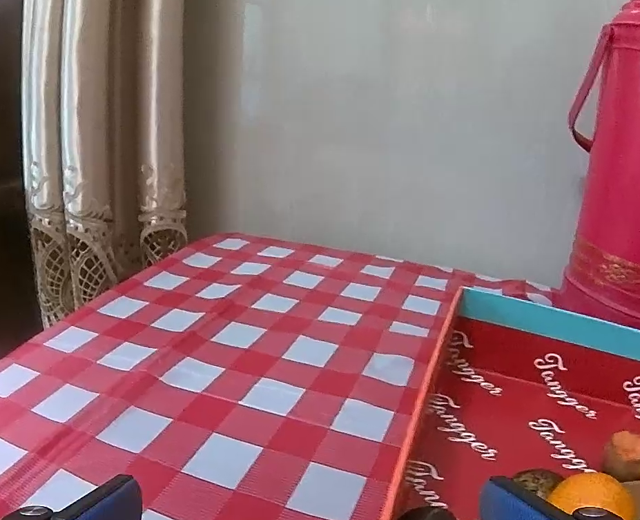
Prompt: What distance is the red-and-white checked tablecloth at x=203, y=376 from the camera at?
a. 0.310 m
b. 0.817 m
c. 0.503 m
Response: a

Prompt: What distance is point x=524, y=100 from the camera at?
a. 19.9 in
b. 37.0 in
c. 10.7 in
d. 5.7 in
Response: a

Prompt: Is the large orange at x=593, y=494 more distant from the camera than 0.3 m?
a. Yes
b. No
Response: b

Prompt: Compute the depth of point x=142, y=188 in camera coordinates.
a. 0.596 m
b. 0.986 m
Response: a

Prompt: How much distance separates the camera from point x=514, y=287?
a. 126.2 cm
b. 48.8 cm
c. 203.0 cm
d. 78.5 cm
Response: b

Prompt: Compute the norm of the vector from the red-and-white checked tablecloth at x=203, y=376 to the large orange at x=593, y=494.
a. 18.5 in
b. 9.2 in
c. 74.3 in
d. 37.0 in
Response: b

